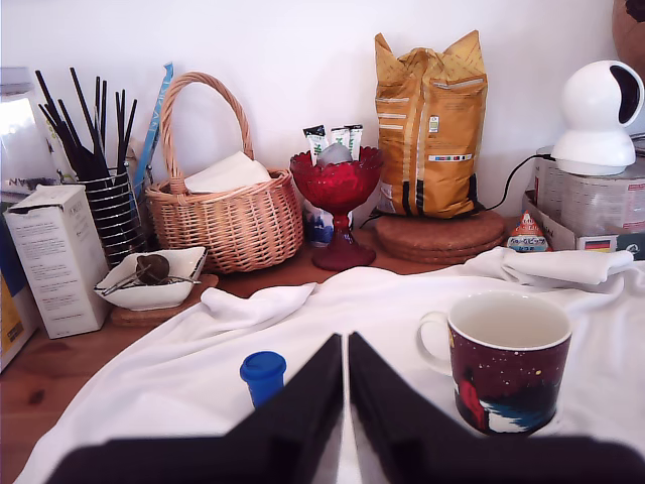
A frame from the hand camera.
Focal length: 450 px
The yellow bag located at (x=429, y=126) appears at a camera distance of six hundred fifty-one millimetres.
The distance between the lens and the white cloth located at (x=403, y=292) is five hundred twenty millimetres.
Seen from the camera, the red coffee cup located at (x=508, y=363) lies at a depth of two hundred ninety-seven millimetres.
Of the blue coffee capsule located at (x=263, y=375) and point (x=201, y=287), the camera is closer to the blue coffee capsule located at (x=263, y=375).
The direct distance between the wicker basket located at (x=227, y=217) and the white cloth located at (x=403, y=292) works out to two hundred sixty-two millimetres.
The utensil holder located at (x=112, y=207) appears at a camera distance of six hundred thirteen millimetres.
